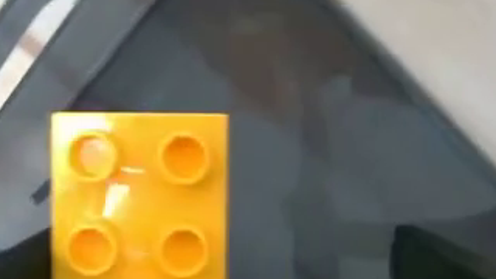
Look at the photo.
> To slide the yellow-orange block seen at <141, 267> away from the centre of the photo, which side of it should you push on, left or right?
right
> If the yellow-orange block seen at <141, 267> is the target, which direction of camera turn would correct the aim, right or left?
left
